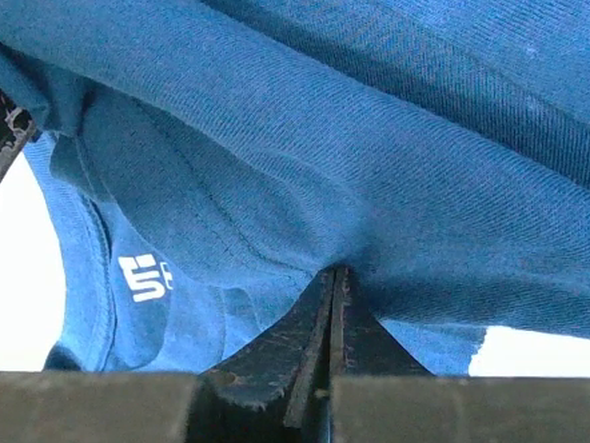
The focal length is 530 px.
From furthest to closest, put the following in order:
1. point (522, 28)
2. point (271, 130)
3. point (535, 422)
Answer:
point (271, 130) > point (522, 28) > point (535, 422)

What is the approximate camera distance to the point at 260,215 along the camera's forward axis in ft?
0.461

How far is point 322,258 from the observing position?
0.451 feet

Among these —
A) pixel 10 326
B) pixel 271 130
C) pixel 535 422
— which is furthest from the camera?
pixel 10 326

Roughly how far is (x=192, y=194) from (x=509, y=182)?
85 mm

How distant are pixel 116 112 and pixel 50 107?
1.7 centimetres

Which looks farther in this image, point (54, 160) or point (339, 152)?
point (54, 160)

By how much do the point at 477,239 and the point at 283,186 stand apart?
1.97 inches

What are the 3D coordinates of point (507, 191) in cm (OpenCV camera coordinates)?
(4.2, -0.6, 10.0)

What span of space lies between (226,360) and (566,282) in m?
0.072

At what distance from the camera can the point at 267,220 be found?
14.0 cm

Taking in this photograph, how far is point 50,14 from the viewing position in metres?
0.124

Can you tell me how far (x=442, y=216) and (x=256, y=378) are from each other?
53 mm

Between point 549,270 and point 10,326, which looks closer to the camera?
point 549,270

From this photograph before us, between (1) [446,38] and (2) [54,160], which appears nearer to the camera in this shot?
(1) [446,38]

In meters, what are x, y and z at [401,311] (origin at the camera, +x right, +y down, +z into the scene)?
(0.028, 0.023, 0.134)

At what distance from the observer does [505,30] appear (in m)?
0.093

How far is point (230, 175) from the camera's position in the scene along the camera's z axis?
0.141m

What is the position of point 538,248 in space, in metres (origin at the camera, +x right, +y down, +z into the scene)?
(0.049, 0.006, 0.101)

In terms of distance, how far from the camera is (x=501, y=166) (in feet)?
0.327

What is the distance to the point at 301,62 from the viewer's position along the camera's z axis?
0.113m

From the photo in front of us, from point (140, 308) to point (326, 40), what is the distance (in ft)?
0.415

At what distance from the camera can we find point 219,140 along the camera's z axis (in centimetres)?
12.4
